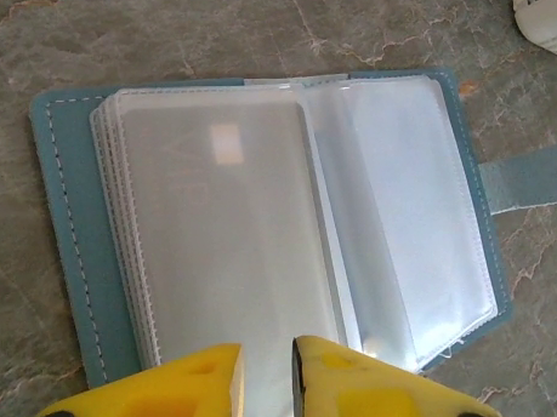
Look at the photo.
the card holder at (268, 258) depth - 12.6cm.
